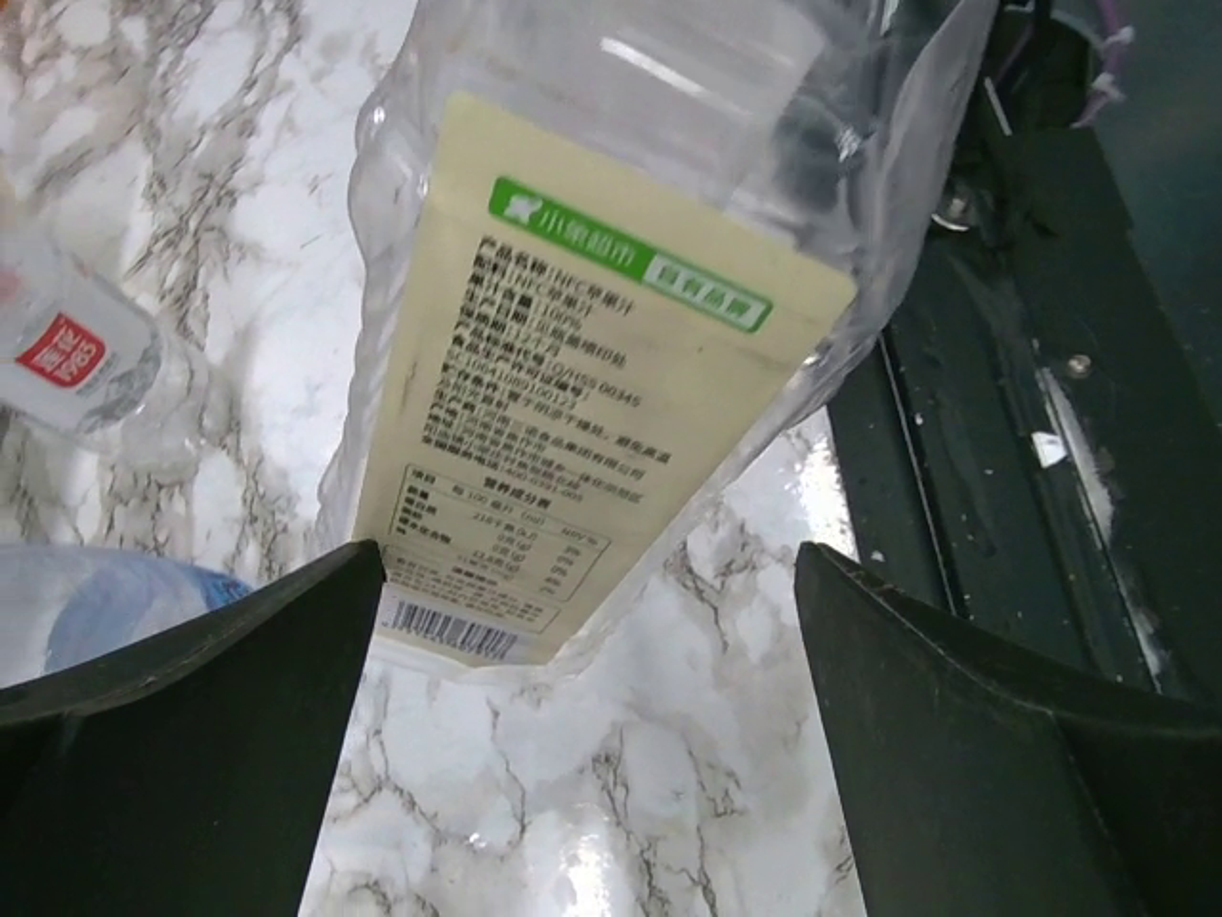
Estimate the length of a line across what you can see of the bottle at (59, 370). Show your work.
Physical span ≈ 5.8 cm
Edges: (25, 411), (123, 296)
Span in pixels = sqrt((123 - 25)^2 + (411 - 296)^2) = 151 px
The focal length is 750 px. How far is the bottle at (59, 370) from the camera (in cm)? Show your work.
Distance = focal length * physical span / span in pixels = 750 * 5.8 / 151 = 28.8 cm
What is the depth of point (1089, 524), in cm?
31.1
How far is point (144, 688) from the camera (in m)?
0.080
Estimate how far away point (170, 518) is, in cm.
35.4
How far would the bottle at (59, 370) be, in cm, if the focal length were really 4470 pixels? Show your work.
Distance = focal length * physical span / span in pixels = 4470 * 5.8 / 151 = 171.7 cm
